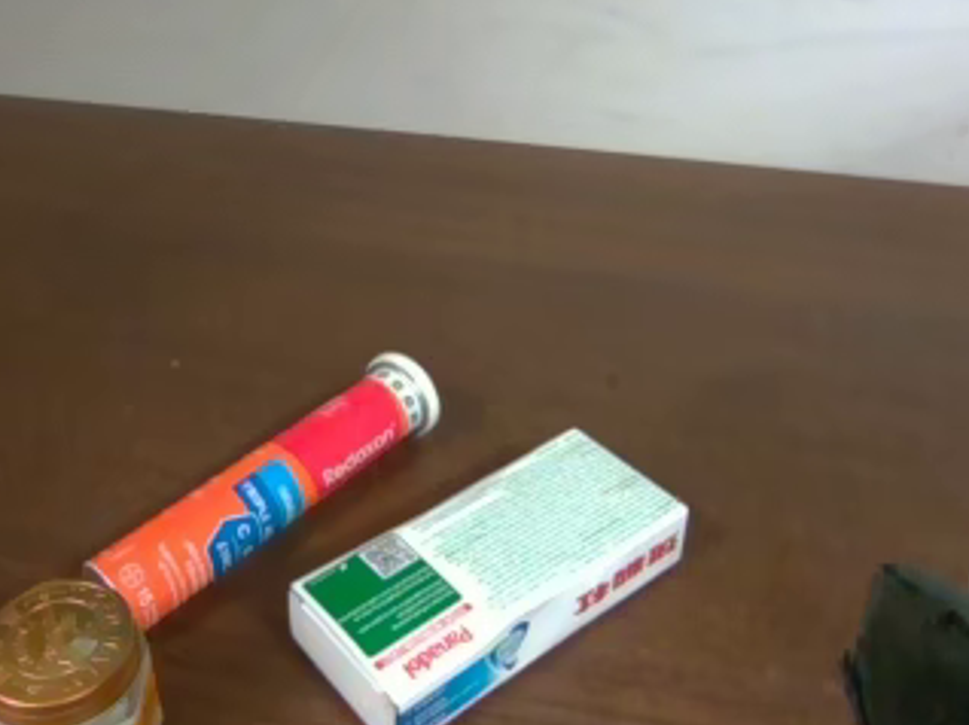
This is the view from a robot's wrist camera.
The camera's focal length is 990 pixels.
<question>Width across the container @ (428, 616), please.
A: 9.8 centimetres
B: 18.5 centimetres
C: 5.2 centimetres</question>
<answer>C</answer>
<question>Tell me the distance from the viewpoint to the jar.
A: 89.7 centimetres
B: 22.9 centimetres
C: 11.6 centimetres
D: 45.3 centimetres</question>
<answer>B</answer>
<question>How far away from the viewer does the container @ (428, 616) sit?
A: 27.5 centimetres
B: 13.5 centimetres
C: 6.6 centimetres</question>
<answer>A</answer>
